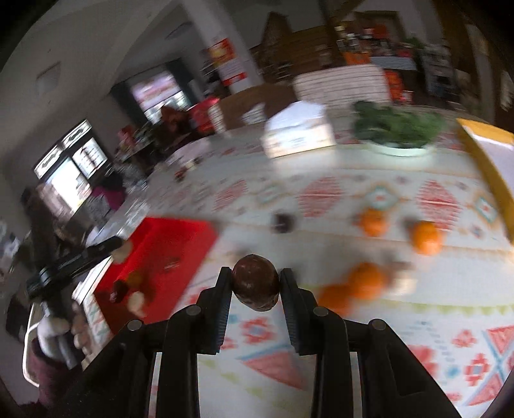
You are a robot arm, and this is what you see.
Operator: Tell me the width of the dark brown round fruit at <256, 286> in the real world. Reply in plain English.
Robot: The dark brown round fruit at <256, 286> is roughly 34 millimetres across.
Operator: Estimate the distance from the camera to the small dark fruit at <283, 222>. Reply in plain English.
Robot: Relative to the camera, the small dark fruit at <283, 222> sits at a depth of 249 millimetres.
Operator: Nearer to camera: the red tray, or the dark brown round fruit at <256, 286>? Reply in plain English.
Robot: Comparing the red tray with the dark brown round fruit at <256, 286>, the nearer to the camera is the dark brown round fruit.
